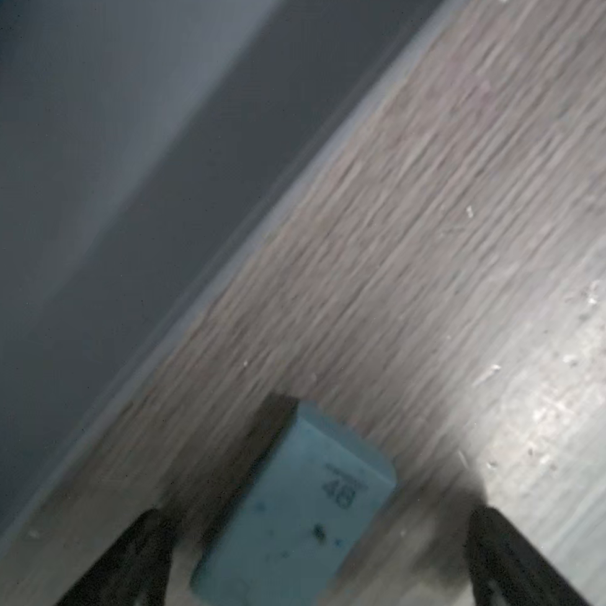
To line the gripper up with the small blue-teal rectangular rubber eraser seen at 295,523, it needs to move 3 mm left.
